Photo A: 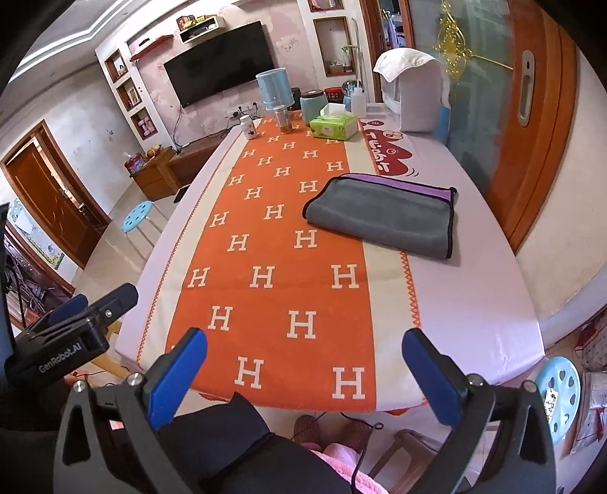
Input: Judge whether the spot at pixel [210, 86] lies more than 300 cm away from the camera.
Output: no
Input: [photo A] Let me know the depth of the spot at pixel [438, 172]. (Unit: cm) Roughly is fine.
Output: 50 cm
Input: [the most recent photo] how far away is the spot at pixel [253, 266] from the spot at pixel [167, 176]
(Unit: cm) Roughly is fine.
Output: 246 cm
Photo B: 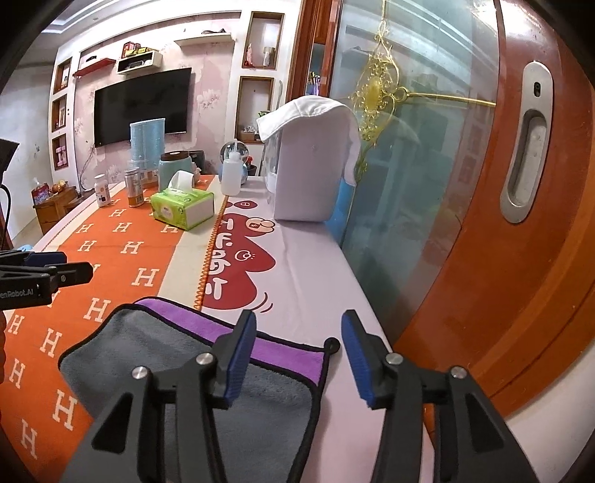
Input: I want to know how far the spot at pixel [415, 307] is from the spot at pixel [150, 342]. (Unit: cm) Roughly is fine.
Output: 36 cm
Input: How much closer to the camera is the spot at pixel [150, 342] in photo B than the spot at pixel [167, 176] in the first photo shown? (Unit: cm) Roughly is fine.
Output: 195 cm
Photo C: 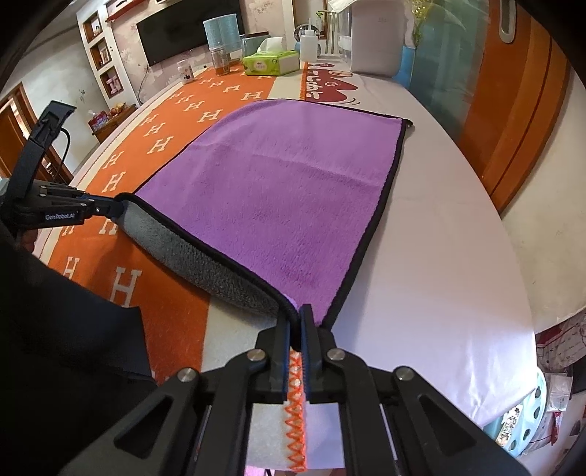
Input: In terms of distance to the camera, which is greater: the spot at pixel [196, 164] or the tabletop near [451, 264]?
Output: the spot at pixel [196, 164]
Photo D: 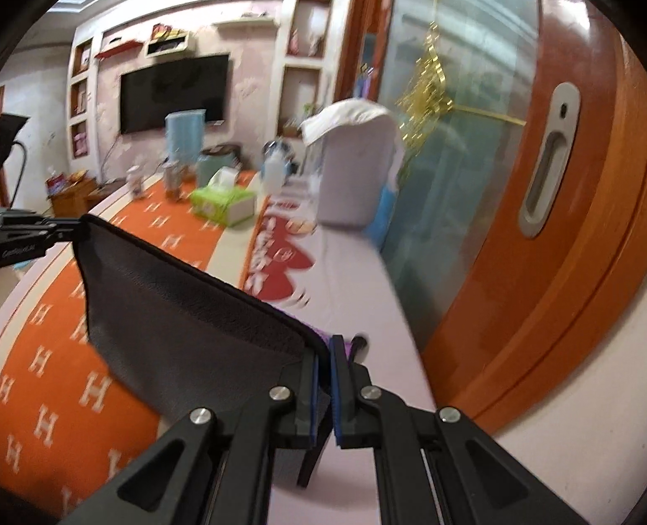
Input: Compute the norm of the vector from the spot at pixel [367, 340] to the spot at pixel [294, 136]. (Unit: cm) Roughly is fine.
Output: 194 cm
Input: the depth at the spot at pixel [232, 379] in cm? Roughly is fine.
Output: 14 cm
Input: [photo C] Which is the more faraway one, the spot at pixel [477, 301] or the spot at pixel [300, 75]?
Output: the spot at pixel [300, 75]
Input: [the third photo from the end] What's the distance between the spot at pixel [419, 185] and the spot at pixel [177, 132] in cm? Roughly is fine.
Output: 208 cm
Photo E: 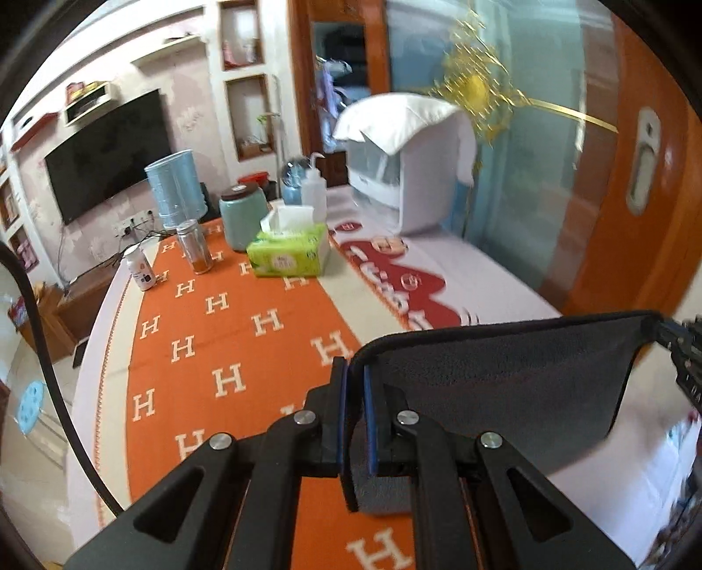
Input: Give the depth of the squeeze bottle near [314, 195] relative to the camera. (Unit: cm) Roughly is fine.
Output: 62 cm
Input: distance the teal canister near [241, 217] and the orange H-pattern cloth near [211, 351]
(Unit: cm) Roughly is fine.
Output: 29 cm
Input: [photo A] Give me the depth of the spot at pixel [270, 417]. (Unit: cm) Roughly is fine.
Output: 88 cm
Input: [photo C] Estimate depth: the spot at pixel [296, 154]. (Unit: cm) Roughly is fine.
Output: 25 cm
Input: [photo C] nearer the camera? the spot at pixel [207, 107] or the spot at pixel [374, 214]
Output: the spot at pixel [374, 214]
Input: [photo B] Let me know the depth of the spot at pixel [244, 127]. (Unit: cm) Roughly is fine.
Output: 173 cm
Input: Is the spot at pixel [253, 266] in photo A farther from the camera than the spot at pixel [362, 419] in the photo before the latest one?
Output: yes
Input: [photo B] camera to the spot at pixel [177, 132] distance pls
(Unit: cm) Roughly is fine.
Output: 161 cm
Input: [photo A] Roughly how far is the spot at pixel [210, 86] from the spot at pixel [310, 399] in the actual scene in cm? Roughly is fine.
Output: 262 cm
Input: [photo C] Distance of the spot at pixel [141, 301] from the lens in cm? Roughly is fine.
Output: 17 cm
